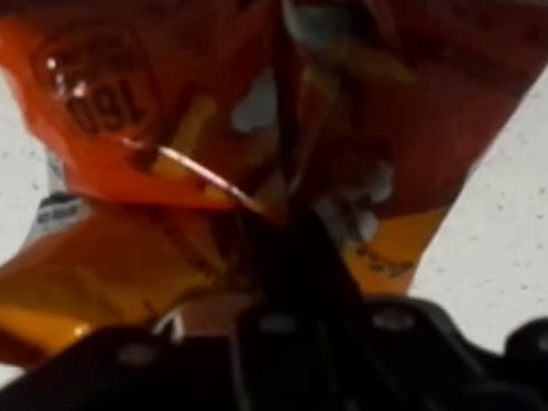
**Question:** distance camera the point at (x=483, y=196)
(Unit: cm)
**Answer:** The point at (x=483, y=196) appears at a camera distance of 33.5 cm.

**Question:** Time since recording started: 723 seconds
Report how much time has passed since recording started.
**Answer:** 723 seconds

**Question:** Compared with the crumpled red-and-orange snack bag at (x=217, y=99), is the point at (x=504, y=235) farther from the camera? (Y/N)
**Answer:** Y

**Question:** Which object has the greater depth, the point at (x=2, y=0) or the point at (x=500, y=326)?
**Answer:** Of the point at (x=2, y=0) and the point at (x=500, y=326), the one with the larger depth is the point at (x=500, y=326).

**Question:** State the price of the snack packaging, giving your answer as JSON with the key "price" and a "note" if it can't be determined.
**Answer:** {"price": null, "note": "The price can't be determined from the photo."}

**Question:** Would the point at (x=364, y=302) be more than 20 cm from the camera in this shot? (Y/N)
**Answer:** N

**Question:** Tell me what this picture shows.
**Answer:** A blurry close-up shows shiny, colorful snack packaging by a black gripper, above a pale surface.

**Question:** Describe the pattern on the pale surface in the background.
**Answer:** It is whitish with small darker specks scattered across it.

